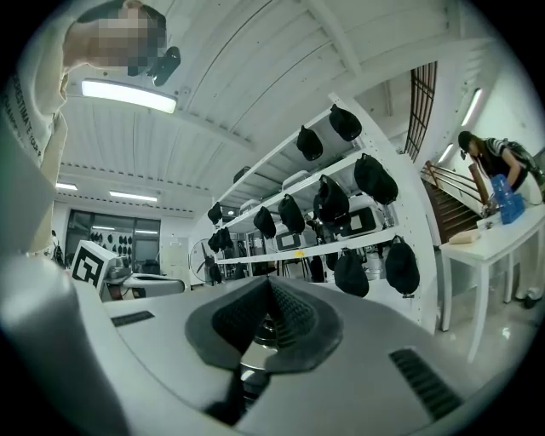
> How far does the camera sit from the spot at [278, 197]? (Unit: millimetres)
That's 949 millimetres.
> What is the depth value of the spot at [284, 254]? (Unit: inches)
Close to 33.6 inches.
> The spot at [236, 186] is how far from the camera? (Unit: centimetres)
I'd estimate 147.2 centimetres.
